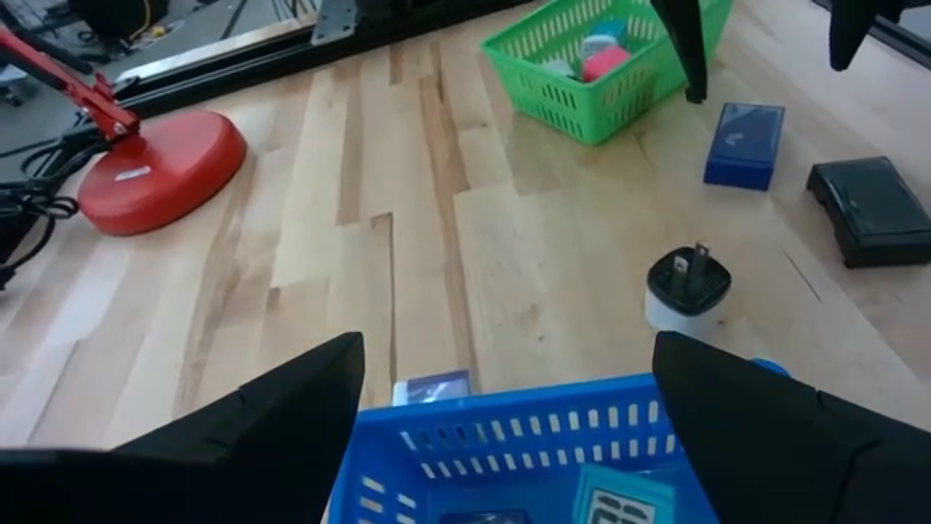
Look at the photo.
According to the wrist camera, the navy block located at <745, 146> sits relative to the claw's center line at 2.8 centimetres up.
From the viewpoint of this photo, the green tray located at <592, 108> is 29.7 centimetres away.
The lateral move that lines the hand up with the green tray located at <592, 108> is 6.7 centimetres right.
In the gripper's forward direction, the gap from the tips to the navy block located at <745, 146> measures 18.2 centimetres.
Laterally, the pink charger block located at <600, 58> lies away from the gripper tips by 8.2 centimetres right.
Measured left/right from the fingertips, the navy block located at <745, 146> sits 14.9 centimetres right.
The distance between the lens and the pink charger block located at <600, 58> is 33.5 centimetres.
